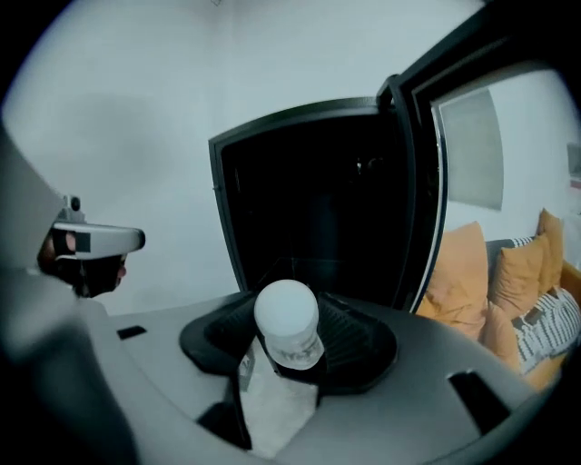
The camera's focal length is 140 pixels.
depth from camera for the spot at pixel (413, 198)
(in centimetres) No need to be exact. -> The spot at pixel (413, 198) sits about 13 cm away.
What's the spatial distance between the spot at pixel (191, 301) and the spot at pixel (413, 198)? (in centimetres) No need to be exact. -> The distance is about 77 cm.
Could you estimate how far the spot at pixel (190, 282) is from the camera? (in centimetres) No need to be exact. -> About 49 cm from the camera.
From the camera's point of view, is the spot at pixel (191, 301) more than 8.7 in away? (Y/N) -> Y
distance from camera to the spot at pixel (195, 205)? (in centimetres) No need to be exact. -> Depth: 55 cm.
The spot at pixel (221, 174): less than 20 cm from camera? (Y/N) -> N
